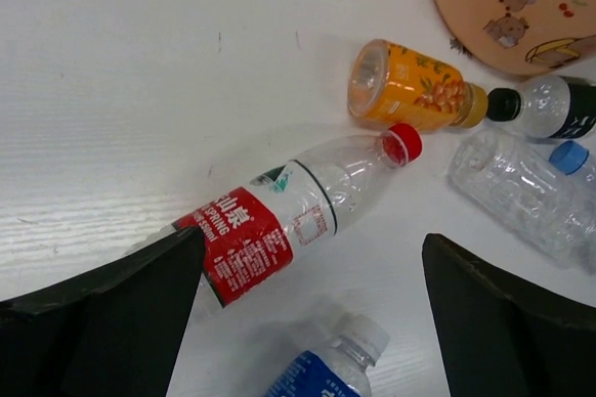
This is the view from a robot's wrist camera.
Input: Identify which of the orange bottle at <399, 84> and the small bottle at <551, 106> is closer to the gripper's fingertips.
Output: The orange bottle
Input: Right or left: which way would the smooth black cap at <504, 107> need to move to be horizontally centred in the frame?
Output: Left
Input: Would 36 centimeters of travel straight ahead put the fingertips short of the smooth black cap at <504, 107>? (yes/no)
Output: No
